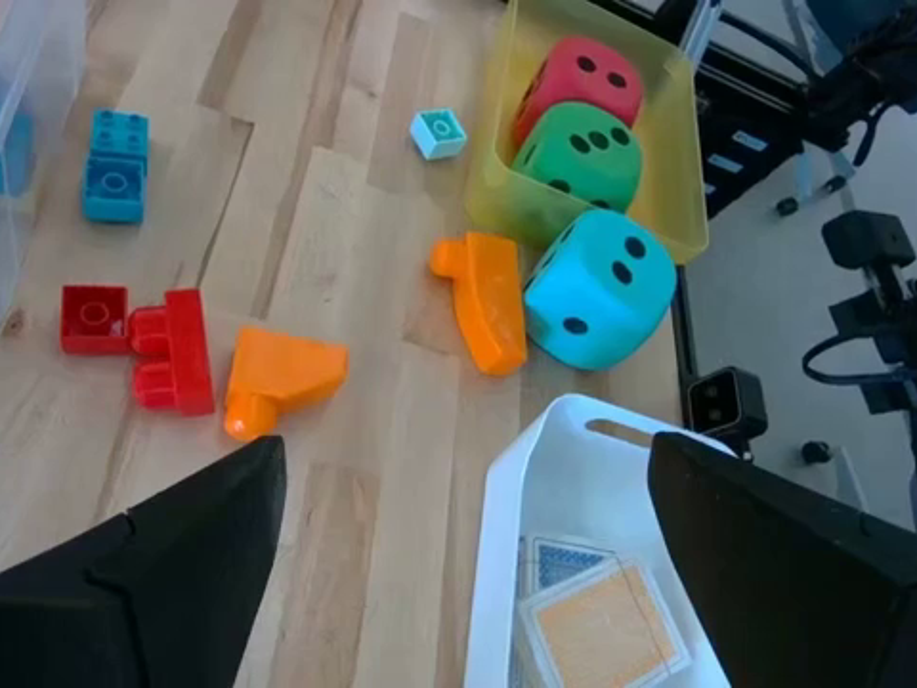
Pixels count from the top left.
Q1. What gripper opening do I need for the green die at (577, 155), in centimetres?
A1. 8.2cm

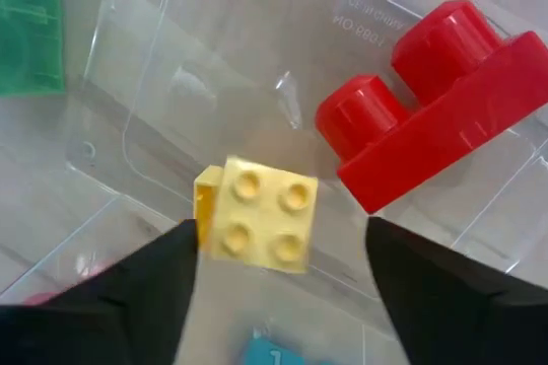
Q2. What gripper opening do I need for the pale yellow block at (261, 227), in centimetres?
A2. 3.1cm

